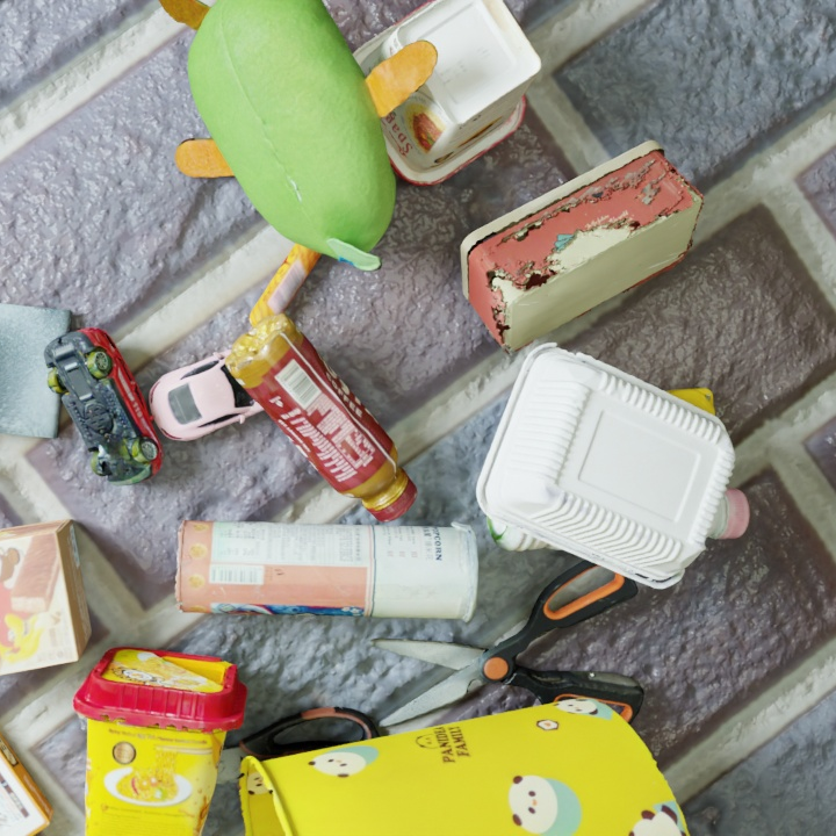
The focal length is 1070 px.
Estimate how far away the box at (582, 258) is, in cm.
78.0
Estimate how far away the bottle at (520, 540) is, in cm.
81.6
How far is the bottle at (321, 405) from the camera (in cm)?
77.5
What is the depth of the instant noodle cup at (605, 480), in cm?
75.1
